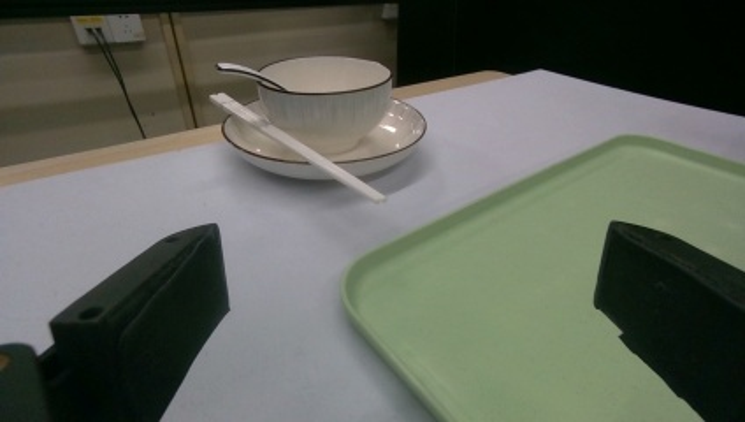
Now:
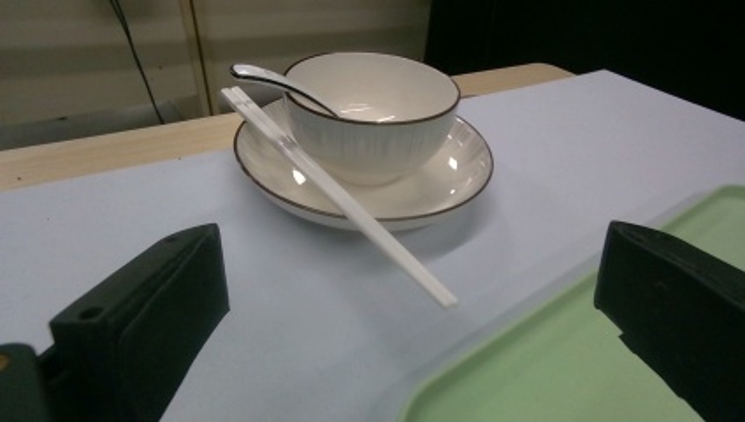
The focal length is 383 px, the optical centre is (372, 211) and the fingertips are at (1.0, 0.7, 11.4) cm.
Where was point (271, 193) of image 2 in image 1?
[251, 154]
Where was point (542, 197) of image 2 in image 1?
[472, 154]
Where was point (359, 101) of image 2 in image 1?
[316, 87]
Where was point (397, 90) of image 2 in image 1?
[345, 79]
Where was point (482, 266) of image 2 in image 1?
[420, 197]
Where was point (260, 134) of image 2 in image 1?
[242, 121]
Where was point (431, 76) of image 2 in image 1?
[371, 67]
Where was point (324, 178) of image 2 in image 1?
[291, 141]
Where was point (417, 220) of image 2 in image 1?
[365, 163]
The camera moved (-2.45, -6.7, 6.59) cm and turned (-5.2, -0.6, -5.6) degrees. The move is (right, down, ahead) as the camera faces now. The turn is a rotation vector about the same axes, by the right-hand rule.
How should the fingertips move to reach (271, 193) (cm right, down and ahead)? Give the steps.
Match in image 1: (251, 154)
Lens distortion: small
Corrected for the turn = (251, 154) rotated by (5.2, 0.6, 5.6) degrees = (261, 107)
Shift in y = 107 − 193 = -86 px
Pixels from centre = 107 − 211 = -104 px
Depth = (focal length × move down − pixels from centre × move ahead) / shift = (383 × (-6.7) − (-104) × 6.59) / (-86) = (-2566.1 − (-685.36)) / (-86) = -1880.74 / (-86) = 21.9 cm
Right of the camera = (x − centre x) × depth / focal length = (271 − 372) × 21.9 / 383 = -5.8 cm
Down from the camera = (y − centre y) × depth / focal length = (193 − 211) × 21.9 / 383 = -1.0 cm
From the fingertips = (right, down, depth) − fingertips = (-5.8, -1.0, 21.9) − (1.0, 0.7, 11.4) = (-6.8, -1.7, 10.5) cm
Would the fingertips close on that exact spot? no
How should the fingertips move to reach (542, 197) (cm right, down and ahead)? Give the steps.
Match in image 1: (472, 154)
Lens distortion: small
Corrected for the turn = (472, 154) rotated by (5.2, 0.6, 5.6) degrees = (485, 128)
Shift in y = 128 − 197 = -69 px
Pixels from centre = 128 − 211 = -83 px
Depth = (focal length × move down − pixels from centre × move ahead) / shift = (383 × (-6.7) − (-83) × 6.59) / (-69) = (-2566.1 − (-546.97)) / (-69) = -2019.13 / (-69) = 29.3 cm
Right of the camera = (x − centre x) × depth / focal length = (542 − 372) × 29.3 / 383 = 13.0 cm
Down from the camera = (y − centre y) × depth / focal length = (197 − 211) × 29.3 / 383 = -1.1 cm
From the fingertips = (right, down, depth) − fingertips = (13.0, -1.1, 29.3) − (1.0, 0.7, 11.4) = (12.0, -1.8, 17.9) cm
Would the fingertips close on that exact spot? no
